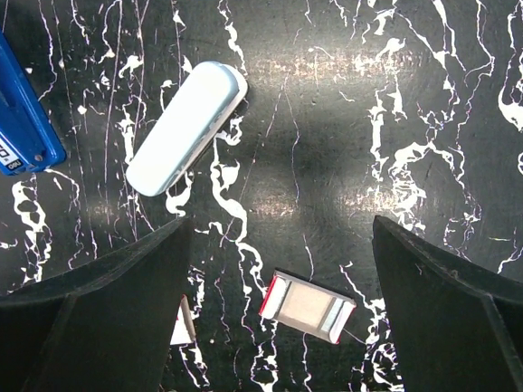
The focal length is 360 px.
Q: Compute the distance between the fingertips and the stapler seen at (28, 147).
A. 128 millimeters
B. 364 millimeters
C. 614 millimeters
D. 216 millimeters
A: D.
